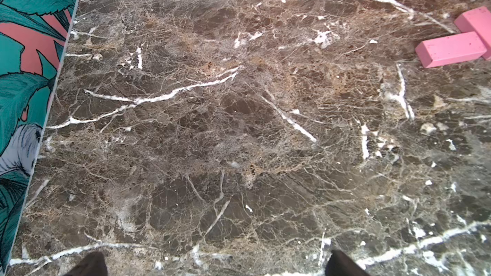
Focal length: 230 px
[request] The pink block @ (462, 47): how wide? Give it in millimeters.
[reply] roughly 32 mm
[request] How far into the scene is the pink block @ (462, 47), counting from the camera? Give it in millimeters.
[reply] roughly 277 mm
